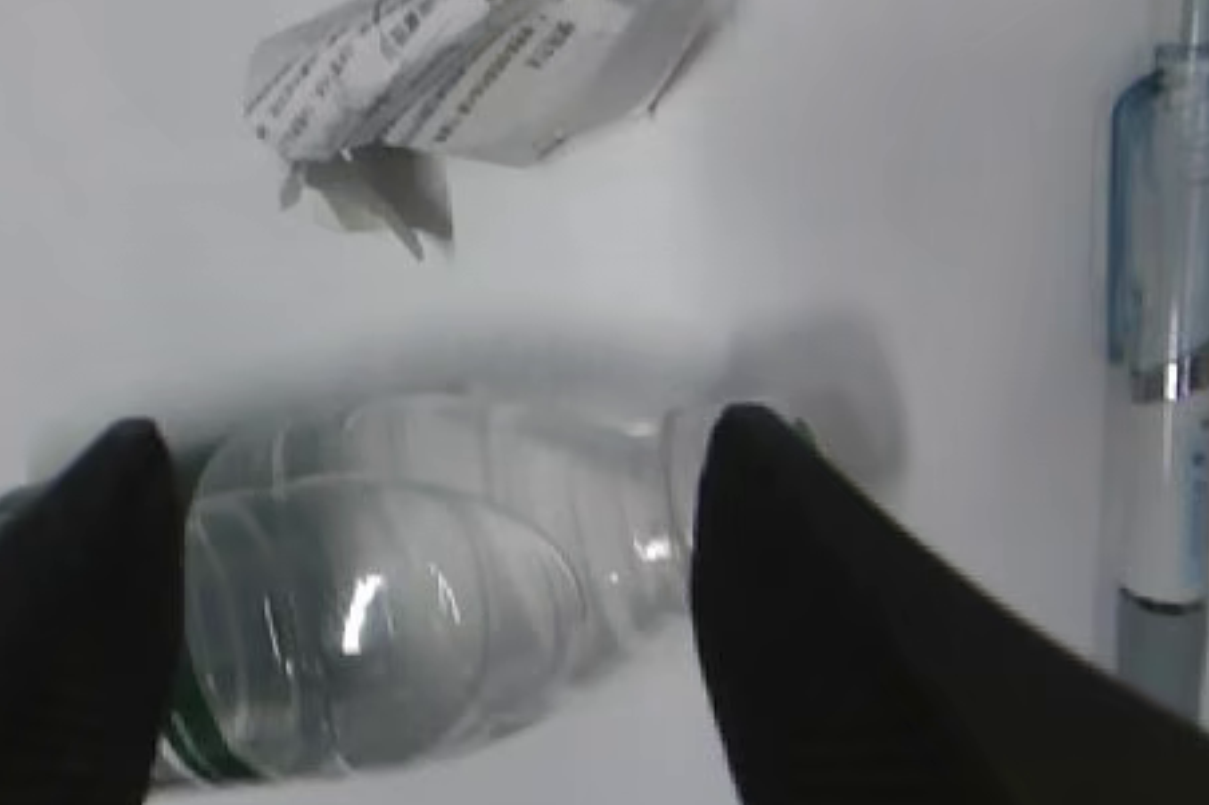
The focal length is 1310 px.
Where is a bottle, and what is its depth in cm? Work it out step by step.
Pixel: (413, 568)
Edges: (427, 396), (442, 754)
Size in pixels = sqrt((442 - 427)^2 + (754 - 396)^2) = 358 px
Physical size ≈ 5.6 cm
Distance from the camera = focal length * physical size / size in pixels = 1310 * 5.6 / 358 = 20.5 cm
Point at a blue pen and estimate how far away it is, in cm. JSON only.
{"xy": [1175, 116], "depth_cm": 18.8}
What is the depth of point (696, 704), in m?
0.24
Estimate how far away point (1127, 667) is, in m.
0.20
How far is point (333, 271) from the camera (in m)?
0.25
